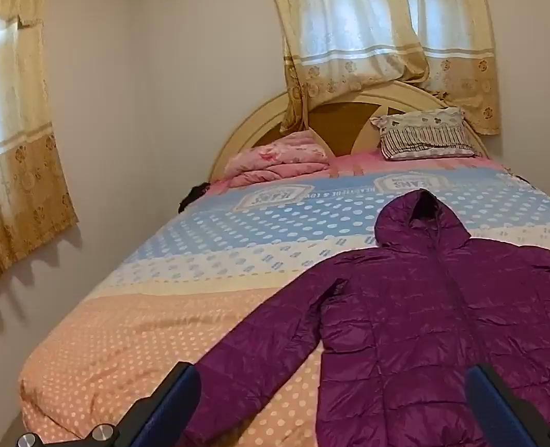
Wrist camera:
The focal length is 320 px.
pixel (167, 212) vs pixel (340, 90) closest:
pixel (340, 90)
pixel (153, 164) vs pixel (475, 350) closest:
pixel (475, 350)
pixel (181, 269) vs pixel (327, 176) closest:
pixel (181, 269)
pixel (486, 64) camera range:
1.54m
